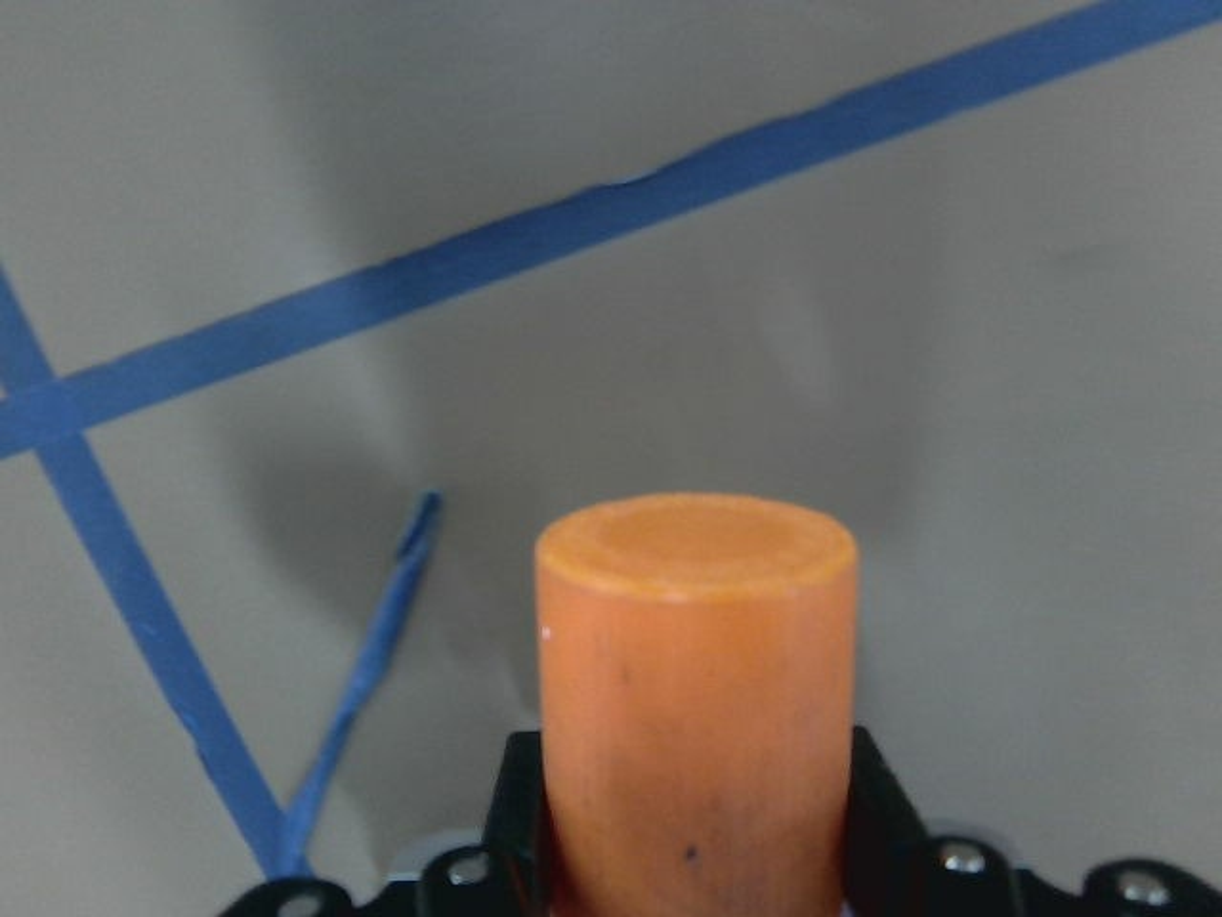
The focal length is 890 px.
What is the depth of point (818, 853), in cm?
11.9
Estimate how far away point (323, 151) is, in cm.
17.5
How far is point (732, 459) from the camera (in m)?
0.195
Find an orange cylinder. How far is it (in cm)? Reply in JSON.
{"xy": [697, 612], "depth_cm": 10.6}
